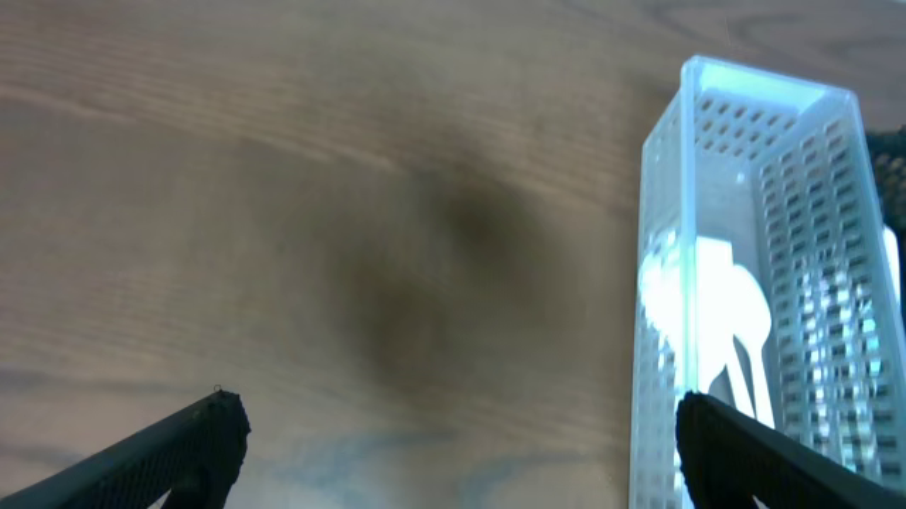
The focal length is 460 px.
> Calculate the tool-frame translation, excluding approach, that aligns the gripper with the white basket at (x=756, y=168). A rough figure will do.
Go 26cm to the right and 3cm down.
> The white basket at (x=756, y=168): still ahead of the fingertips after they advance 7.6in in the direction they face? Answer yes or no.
yes
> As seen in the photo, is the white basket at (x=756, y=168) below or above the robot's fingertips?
The white basket at (x=756, y=168) appears above the robot's fingertips in the photo.
